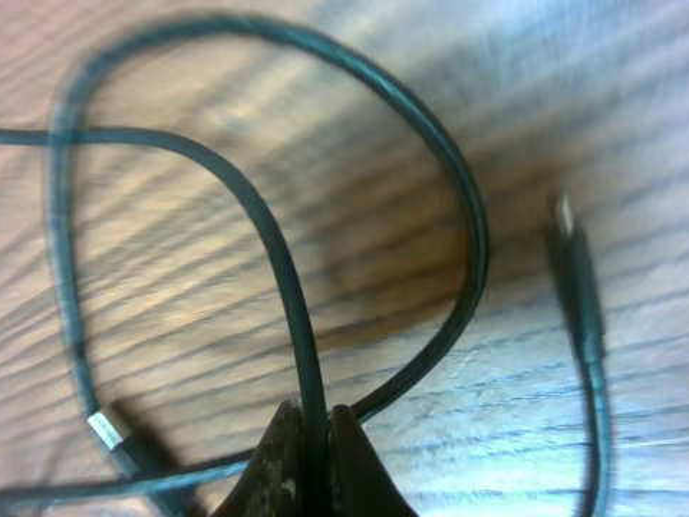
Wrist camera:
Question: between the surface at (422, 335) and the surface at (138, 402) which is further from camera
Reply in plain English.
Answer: Checking the surface at (422, 335) against the surface at (138, 402), the farther from the camera turns out to be the surface at (138, 402).

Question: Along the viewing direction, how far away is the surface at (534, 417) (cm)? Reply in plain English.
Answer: The surface at (534, 417) has a depth from the camera of 12 cm.

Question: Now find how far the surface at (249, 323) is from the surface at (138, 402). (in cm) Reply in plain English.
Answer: From the surface at (138, 402) to the surface at (249, 323) it is 5 cm.

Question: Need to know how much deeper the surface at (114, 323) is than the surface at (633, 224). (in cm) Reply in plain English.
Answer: Behind the surface at (633, 224), at a greater camera distance, sits the surface at (114, 323), by 4 cm.

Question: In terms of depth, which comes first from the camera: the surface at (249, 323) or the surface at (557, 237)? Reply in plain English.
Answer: Looking at the surface at (249, 323) and the surface at (557, 237), what sits nearer the lens is the surface at (557, 237).

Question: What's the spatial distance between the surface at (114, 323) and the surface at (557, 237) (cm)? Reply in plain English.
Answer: Measured point to point, the surface at (114, 323) and the surface at (557, 237) are 13 cm apart.

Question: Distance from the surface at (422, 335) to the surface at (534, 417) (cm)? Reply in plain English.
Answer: A straight line from the surface at (534, 417) to the surface at (422, 335) would be 3 cm long.

